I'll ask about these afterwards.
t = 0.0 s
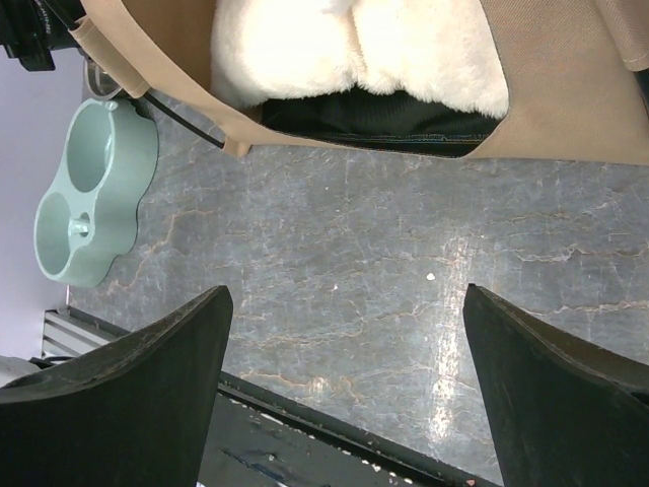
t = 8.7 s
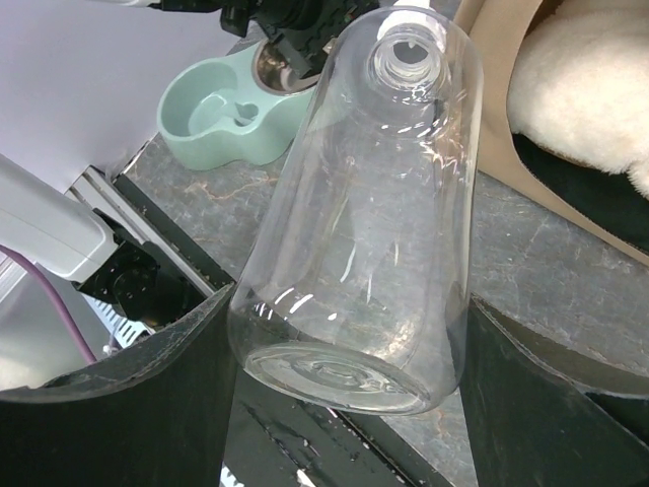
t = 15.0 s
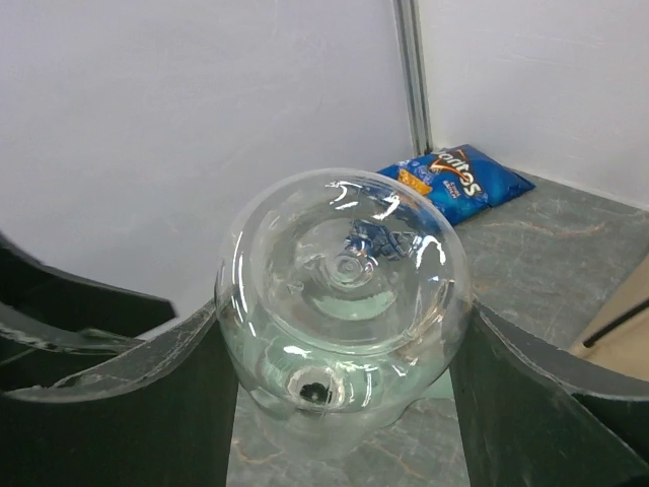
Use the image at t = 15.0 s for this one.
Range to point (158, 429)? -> 7.7 cm.
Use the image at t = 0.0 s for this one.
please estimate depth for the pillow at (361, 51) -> 31.3 cm.
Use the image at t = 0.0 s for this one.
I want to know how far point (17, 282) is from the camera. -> 75.8 cm.
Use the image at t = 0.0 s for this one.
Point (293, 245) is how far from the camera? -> 45.5 cm.
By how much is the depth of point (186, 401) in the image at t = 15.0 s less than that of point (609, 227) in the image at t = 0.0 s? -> 19.5 cm.
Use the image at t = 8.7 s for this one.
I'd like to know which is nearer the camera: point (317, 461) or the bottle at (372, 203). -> The bottle at (372, 203).
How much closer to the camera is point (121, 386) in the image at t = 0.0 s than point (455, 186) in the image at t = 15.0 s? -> 62.5 cm.
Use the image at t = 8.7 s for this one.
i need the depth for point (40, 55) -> 59.5 cm.
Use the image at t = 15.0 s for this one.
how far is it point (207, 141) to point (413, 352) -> 56.4 cm.
